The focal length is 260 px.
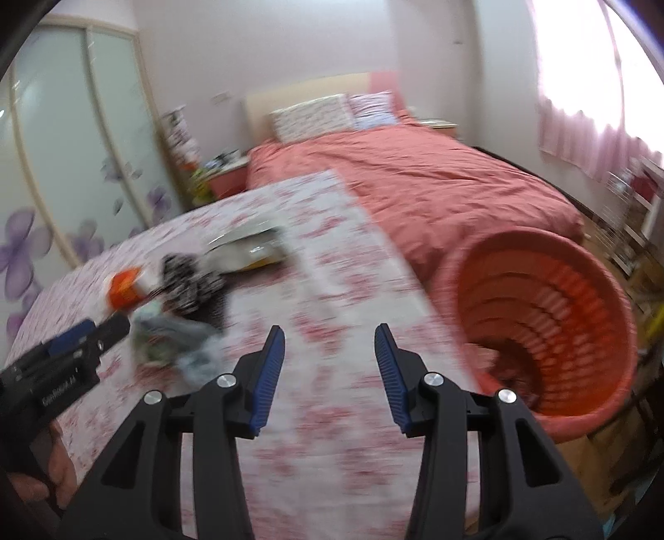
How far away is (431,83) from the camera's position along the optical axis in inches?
82.03

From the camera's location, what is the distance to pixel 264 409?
0.074 metres

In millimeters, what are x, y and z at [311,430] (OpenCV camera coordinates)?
(-14, 111, 153)

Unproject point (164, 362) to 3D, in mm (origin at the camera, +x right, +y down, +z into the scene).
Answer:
(-164, 90, 202)

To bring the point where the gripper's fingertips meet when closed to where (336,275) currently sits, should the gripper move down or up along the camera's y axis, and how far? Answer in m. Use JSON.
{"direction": "up", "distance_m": 0.032}

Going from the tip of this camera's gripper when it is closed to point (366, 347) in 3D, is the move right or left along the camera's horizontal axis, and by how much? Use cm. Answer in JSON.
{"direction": "right", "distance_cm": 2.8}

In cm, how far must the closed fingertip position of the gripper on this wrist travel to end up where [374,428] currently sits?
7.8

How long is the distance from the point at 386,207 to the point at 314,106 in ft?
5.392

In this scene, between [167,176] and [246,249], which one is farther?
[167,176]

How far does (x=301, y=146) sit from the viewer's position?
1.860 m

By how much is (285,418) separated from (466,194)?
3.210 ft

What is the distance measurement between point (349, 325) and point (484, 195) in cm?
91.3

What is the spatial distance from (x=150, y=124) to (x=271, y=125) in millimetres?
1211

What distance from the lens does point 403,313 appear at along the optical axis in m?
0.217

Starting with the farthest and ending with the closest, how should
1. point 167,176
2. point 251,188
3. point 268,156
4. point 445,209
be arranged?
point 167,176 → point 268,156 → point 251,188 → point 445,209

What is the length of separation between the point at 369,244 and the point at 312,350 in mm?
150

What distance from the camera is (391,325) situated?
0.691 feet

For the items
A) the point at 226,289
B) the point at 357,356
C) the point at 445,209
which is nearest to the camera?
the point at 357,356

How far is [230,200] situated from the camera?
0.511 m

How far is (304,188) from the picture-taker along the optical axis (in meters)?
0.470

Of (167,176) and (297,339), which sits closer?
(297,339)

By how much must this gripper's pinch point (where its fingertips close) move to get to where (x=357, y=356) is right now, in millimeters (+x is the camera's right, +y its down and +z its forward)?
(21, 31, 65)

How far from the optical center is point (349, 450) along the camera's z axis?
0.138 metres

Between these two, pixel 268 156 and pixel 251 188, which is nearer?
pixel 251 188

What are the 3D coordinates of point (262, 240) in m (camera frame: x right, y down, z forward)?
(-0.079, -0.036, 0.292)

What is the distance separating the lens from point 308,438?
0.149 meters

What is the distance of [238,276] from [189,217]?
30.3 cm
